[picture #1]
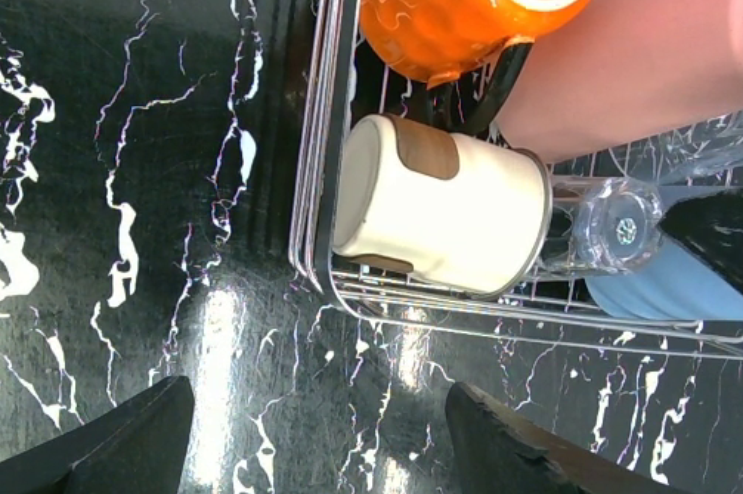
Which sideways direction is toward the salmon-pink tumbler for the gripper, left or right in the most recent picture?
Right.
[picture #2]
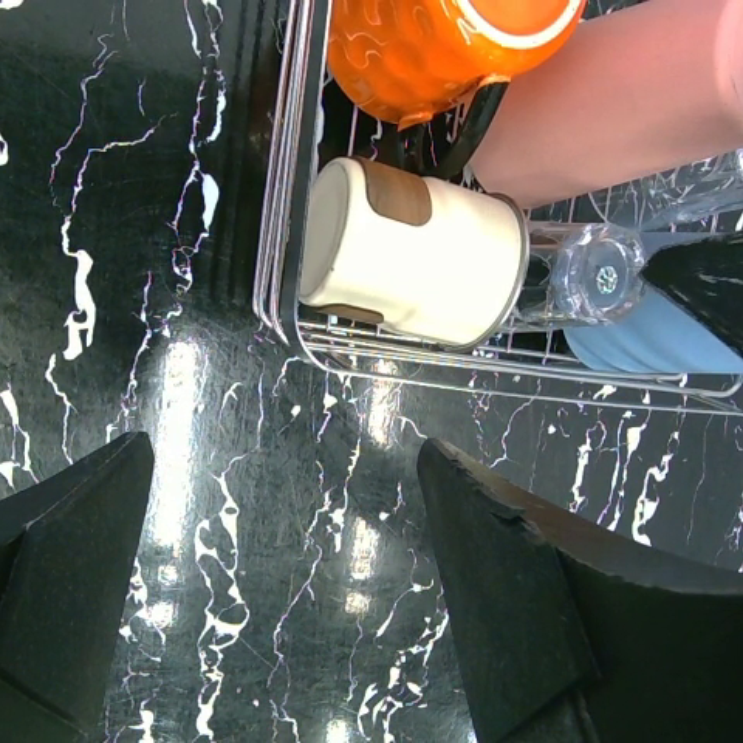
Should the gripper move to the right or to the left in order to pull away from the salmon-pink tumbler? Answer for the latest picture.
Left.
